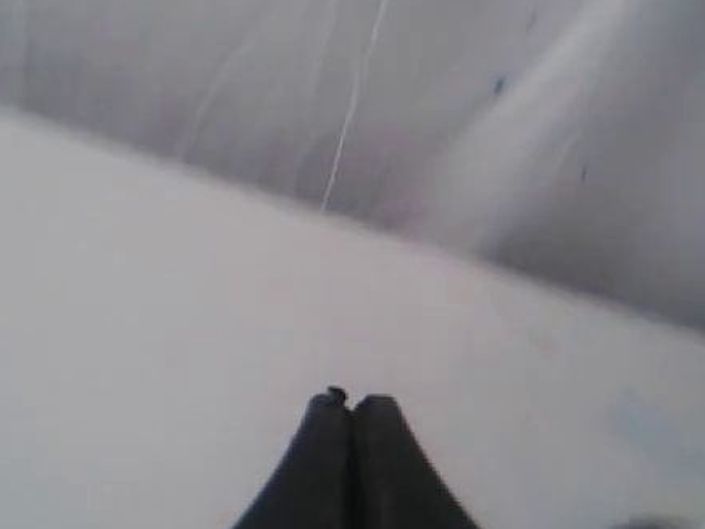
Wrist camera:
I need to know: is point (x=337, y=510) over 4 cm from the camera? Return a boolean.
True
Which is farther away in this picture, point (x=686, y=20) or point (x=604, y=423)?
Point (x=686, y=20).
Any idea how far point (x=604, y=423) is from point (x=249, y=450) in cm? No need to be exact.
30 cm.
